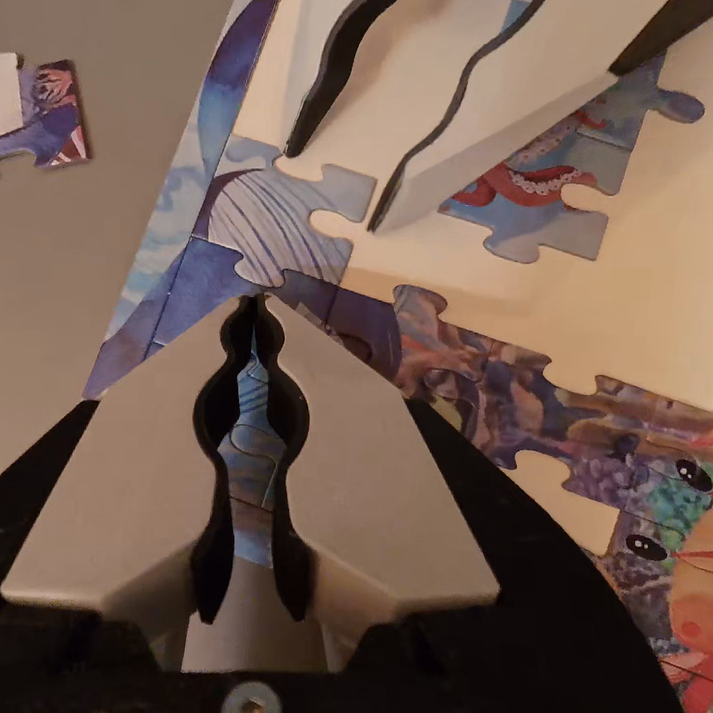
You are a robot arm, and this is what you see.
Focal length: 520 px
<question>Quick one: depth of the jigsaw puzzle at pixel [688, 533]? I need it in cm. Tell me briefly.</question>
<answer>Close to 16.2 centimetres.</answer>
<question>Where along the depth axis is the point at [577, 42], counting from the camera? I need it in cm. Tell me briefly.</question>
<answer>11.2 centimetres, roughly.</answer>
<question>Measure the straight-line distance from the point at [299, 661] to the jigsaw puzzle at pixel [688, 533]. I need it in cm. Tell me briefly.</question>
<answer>That's roughly 11.3 centimetres.</answer>
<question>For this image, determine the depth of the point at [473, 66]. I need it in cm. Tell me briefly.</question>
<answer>It's 11.9 centimetres away.</answer>
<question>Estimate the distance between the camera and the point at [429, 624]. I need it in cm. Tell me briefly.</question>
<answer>Maybe 6.5 centimetres.</answer>
